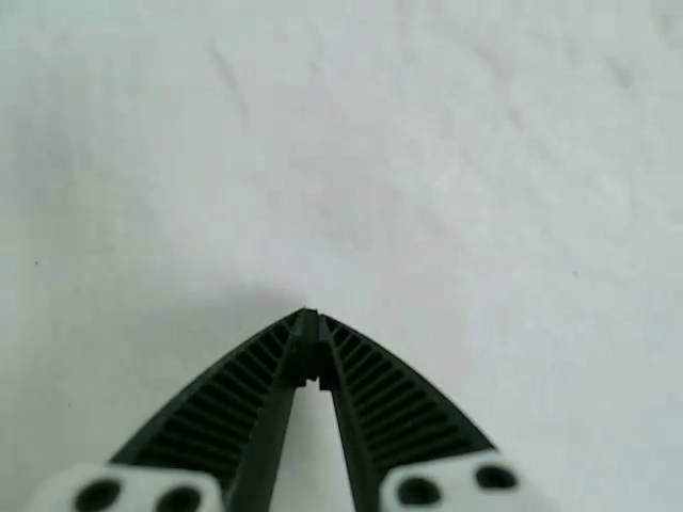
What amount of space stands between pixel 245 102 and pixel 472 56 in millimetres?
70

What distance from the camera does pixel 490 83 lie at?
0.143 m

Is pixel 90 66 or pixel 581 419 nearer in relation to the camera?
pixel 581 419

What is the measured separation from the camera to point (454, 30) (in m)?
0.146

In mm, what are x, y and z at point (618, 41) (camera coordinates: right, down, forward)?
(80, -63, 140)

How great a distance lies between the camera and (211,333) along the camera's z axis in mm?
144

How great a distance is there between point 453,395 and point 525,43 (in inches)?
4.12

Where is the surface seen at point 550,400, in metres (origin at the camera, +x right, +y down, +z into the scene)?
(0.057, 0.039, 0.131)

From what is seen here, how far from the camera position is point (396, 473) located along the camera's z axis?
0.248ft

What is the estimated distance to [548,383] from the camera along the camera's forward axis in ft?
0.432

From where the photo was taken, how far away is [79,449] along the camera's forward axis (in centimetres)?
14.4

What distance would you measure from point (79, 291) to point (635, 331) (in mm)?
162

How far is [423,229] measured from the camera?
0.140m

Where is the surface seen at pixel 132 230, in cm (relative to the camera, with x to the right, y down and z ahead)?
(-6.5, -0.8, 15.0)

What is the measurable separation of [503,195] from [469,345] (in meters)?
0.044

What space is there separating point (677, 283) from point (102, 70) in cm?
18.4

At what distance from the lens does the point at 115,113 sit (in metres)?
0.156

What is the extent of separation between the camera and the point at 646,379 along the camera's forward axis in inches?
5.09

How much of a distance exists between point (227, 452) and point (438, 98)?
0.112m
